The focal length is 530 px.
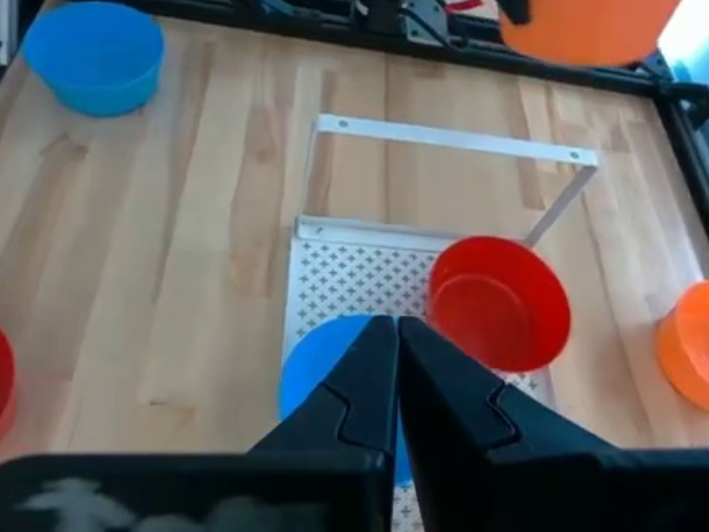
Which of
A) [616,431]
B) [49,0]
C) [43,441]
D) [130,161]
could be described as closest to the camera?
[43,441]

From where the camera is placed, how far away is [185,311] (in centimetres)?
41.7

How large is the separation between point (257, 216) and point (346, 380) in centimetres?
41.0

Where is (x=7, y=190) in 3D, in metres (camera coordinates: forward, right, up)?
(0.440, -0.289, 0.063)

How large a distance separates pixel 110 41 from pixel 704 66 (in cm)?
263.6

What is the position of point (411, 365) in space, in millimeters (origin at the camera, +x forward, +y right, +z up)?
(86, 9, -16)

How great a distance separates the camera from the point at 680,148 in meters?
0.619

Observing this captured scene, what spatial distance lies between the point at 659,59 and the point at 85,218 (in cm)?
69.4

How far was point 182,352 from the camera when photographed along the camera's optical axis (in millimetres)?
401

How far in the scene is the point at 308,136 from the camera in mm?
531

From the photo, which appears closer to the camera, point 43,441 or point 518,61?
point 43,441

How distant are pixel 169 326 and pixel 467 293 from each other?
0.810 ft

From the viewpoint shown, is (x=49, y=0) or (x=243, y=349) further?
(x=49, y=0)

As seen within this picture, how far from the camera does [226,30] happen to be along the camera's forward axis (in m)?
0.586

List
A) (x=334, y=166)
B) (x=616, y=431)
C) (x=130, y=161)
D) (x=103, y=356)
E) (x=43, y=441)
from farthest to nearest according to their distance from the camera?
(x=334, y=166) > (x=130, y=161) > (x=616, y=431) > (x=103, y=356) > (x=43, y=441)

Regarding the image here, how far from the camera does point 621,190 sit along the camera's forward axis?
22.62 inches

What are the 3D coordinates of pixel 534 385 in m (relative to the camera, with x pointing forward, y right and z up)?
(0.440, 0.149, -0.098)

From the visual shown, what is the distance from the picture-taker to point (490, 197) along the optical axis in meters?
0.534

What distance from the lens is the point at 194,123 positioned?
51.2cm

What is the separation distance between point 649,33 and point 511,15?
7.7 centimetres

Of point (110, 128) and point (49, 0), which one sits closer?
point (110, 128)

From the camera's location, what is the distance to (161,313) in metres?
0.413

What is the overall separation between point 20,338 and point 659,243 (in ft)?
1.914
